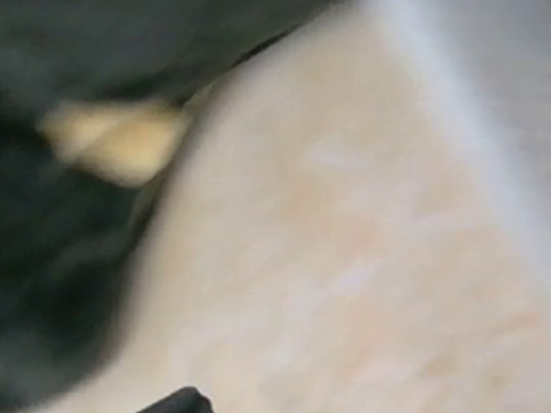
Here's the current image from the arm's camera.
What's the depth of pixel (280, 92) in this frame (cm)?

42.7 centimeters

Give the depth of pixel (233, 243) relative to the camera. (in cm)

43.6 centimeters

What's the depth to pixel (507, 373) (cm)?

33.1 centimeters

